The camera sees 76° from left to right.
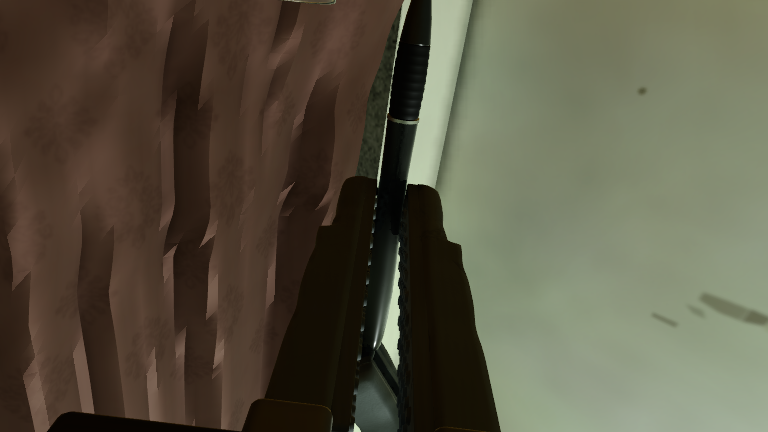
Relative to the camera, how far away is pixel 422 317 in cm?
10.2

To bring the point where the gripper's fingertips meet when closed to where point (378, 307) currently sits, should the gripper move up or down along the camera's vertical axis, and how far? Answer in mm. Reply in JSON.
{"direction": "down", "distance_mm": 37}

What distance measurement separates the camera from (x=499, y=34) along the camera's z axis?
87.4 centimetres

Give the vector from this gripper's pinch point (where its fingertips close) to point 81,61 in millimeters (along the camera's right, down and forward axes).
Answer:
(-248, -121, 232)

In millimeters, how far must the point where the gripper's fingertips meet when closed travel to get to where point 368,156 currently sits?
727

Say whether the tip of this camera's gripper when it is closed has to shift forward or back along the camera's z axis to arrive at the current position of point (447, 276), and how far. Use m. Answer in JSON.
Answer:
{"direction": "back", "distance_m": 0.053}

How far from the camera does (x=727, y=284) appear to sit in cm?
73.7

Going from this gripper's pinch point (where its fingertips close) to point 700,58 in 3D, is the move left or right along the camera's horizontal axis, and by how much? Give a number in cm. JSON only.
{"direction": "right", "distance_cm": 44.2}

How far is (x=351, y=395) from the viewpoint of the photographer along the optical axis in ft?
0.266

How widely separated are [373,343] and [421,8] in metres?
0.115

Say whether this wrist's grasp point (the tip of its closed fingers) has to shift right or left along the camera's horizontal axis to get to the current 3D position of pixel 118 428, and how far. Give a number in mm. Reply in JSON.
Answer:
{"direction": "left", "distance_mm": 33}

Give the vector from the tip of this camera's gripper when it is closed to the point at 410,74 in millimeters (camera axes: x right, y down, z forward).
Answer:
(6, -36, -27)

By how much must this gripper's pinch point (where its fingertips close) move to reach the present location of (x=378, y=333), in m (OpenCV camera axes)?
(-0.004, 0.048, 0.012)

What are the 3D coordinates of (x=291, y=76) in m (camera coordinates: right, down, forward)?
(-0.104, -0.156, 0.550)

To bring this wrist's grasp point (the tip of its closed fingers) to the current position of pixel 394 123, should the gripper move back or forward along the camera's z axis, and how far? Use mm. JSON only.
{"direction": "back", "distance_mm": 20}

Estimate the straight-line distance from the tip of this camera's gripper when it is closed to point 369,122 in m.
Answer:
0.715

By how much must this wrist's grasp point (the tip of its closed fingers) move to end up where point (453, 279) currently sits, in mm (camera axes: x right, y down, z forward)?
(14, 19, -54)

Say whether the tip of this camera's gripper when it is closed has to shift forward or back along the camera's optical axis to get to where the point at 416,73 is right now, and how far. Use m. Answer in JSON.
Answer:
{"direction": "back", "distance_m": 0.027}
